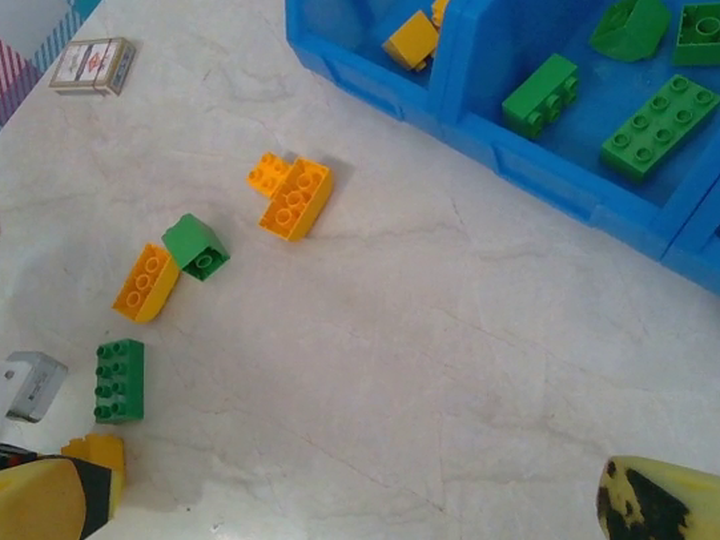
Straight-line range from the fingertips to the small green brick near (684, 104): 13.5 inches.
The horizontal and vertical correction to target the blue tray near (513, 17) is 4.1 inches to the right and 3.2 inches up.
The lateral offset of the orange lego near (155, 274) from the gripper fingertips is 5.8 inches to the left.
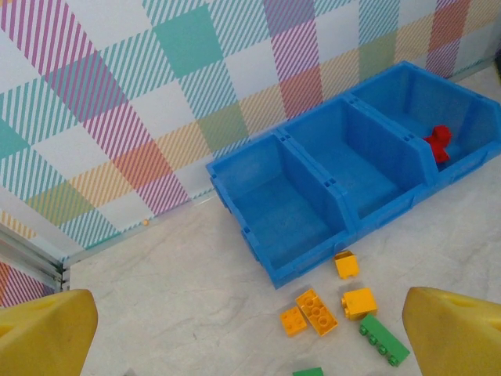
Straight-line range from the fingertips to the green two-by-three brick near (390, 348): 15.2 inches.
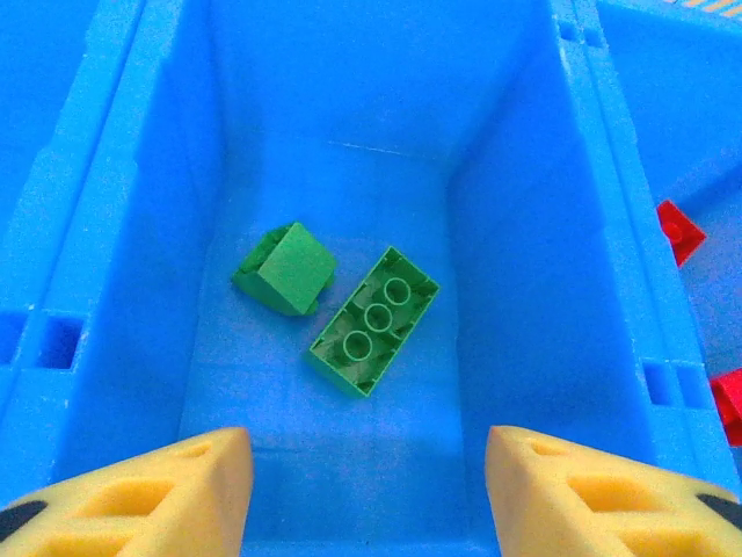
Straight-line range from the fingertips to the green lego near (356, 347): 4.4 inches.
